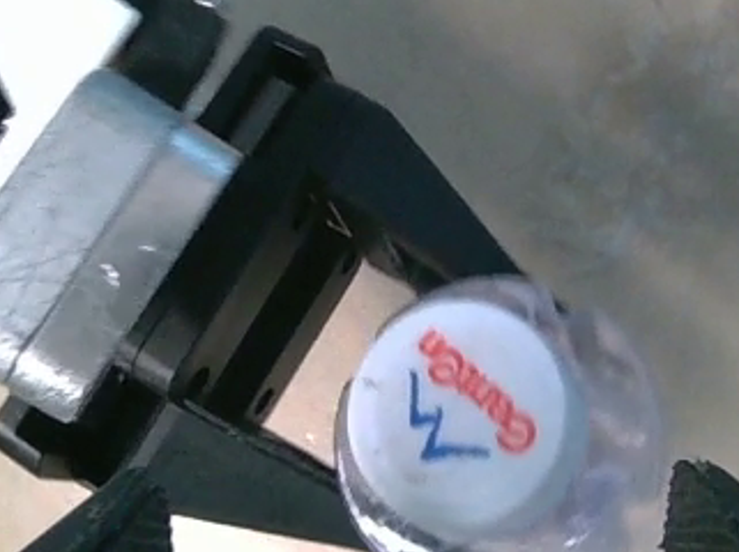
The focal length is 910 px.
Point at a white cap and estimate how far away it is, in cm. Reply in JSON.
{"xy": [463, 417], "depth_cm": 12.0}
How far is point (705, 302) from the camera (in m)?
0.30
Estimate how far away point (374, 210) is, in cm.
17.8
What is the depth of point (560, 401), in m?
0.12
